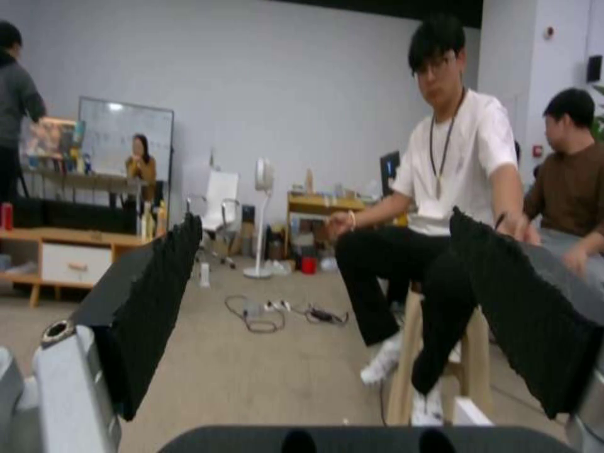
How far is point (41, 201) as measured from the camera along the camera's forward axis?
87.16 inches

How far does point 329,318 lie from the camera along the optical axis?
2.365m

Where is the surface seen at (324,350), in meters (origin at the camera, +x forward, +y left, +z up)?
(1.881, -0.122, -0.583)

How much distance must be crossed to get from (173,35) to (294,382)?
506.3cm

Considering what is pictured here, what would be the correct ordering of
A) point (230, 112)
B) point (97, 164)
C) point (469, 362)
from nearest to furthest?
1. point (469, 362)
2. point (97, 164)
3. point (230, 112)

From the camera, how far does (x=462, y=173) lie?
113.7 centimetres

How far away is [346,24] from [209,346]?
15.507 ft

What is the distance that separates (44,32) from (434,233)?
20.614 feet

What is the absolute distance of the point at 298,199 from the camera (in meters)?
4.332

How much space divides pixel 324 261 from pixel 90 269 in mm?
2789

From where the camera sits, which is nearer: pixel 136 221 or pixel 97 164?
pixel 136 221

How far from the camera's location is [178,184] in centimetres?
515.6

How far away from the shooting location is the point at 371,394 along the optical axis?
1.468 meters

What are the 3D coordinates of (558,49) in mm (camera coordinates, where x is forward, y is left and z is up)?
(3488, -2886, 1493)

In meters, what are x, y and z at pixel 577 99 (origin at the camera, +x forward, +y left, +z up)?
(1.684, -1.500, 0.513)

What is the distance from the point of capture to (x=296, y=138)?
5156 millimetres

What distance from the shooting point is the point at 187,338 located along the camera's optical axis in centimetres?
185.6

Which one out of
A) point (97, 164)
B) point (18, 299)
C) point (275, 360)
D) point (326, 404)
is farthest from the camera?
point (97, 164)

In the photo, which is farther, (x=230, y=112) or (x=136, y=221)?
(x=230, y=112)

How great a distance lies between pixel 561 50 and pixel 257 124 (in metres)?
4.080

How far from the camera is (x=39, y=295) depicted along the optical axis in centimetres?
221.3

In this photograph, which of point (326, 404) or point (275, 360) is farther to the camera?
point (275, 360)

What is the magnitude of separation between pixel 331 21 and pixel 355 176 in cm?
199.2
